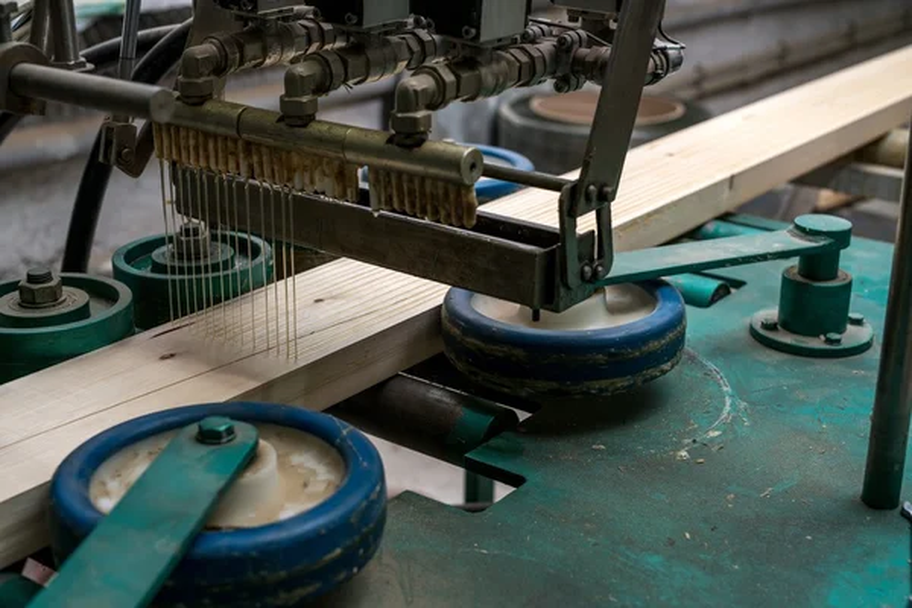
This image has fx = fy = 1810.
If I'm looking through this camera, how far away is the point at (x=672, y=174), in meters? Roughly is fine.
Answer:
1.9 m
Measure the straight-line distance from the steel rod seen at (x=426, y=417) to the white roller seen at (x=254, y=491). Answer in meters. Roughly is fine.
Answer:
0.3 m
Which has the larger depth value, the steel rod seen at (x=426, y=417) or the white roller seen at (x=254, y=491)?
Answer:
the steel rod
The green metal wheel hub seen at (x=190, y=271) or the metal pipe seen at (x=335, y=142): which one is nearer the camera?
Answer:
the metal pipe
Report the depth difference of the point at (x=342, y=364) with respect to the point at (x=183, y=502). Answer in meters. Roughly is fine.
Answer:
0.3 m
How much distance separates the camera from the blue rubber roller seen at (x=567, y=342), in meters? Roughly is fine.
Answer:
1.4 m
